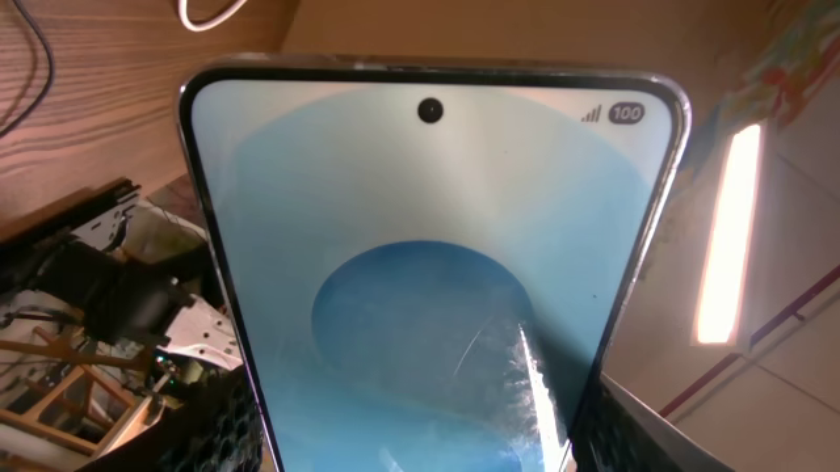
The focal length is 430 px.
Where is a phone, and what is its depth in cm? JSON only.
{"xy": [433, 197], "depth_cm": 6.8}
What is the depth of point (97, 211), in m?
0.499
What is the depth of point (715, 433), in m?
2.350
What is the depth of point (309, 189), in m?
0.068
